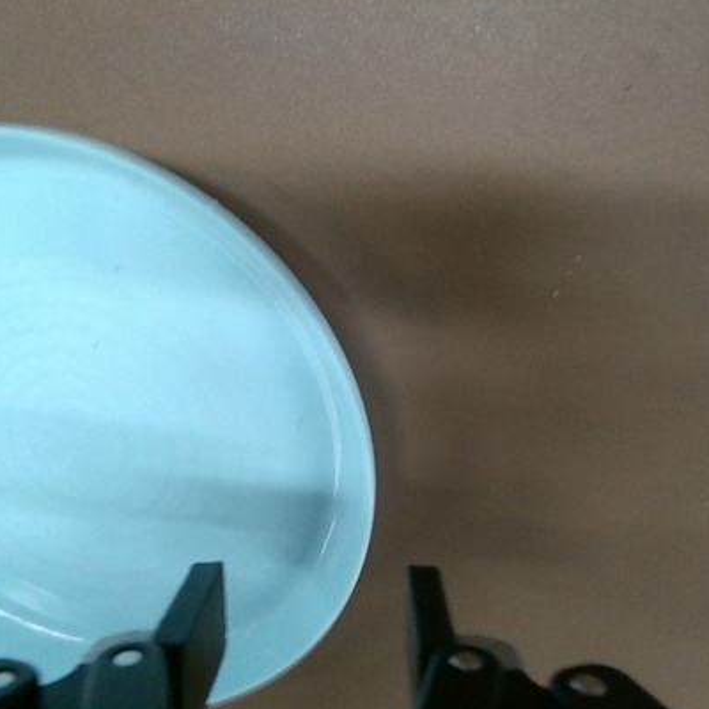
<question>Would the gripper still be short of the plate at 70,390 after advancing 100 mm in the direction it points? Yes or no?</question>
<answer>No</answer>
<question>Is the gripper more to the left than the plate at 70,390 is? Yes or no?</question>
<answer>No</answer>
